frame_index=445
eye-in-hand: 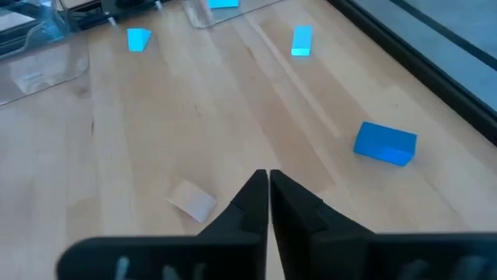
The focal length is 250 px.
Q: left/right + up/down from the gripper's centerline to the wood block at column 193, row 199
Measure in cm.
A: 7.5 centimetres left, 11.4 centimetres down
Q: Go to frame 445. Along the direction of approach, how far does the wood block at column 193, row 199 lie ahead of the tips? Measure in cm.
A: about 15.6 centimetres
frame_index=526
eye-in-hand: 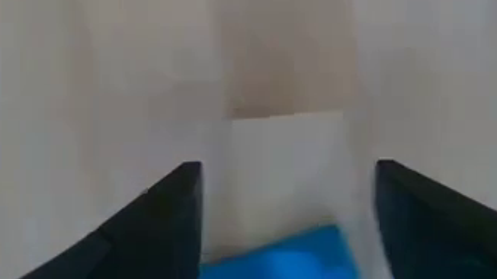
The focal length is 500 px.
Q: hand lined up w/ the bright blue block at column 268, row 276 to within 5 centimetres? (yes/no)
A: no
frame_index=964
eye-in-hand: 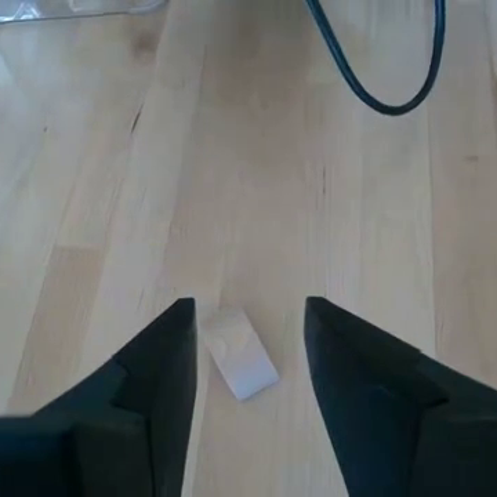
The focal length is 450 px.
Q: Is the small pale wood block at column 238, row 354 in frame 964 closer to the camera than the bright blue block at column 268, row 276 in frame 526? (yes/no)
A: no
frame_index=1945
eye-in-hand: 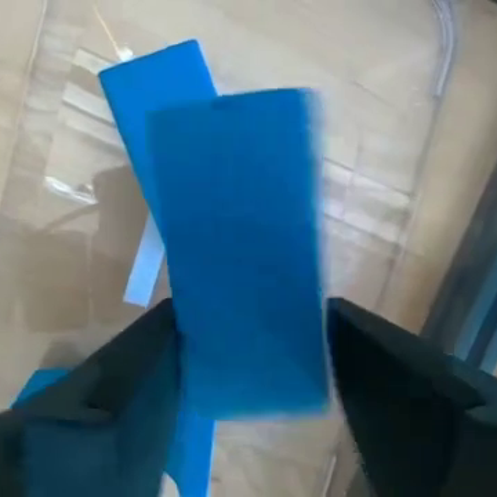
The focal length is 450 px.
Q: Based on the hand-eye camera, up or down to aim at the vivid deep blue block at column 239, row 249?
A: up
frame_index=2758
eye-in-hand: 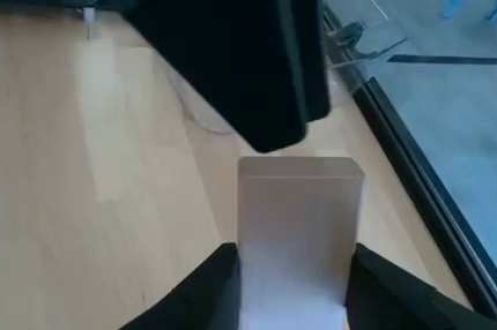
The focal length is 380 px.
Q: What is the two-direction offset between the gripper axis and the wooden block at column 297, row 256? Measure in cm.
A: 0.2 centimetres right, 0.9 centimetres up
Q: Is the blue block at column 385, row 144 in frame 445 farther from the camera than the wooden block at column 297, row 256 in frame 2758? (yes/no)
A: yes
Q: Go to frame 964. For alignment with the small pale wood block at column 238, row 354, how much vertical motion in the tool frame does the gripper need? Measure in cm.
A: 10.3 centimetres down
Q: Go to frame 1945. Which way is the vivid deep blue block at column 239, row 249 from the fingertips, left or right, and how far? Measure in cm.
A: 0.5 centimetres left
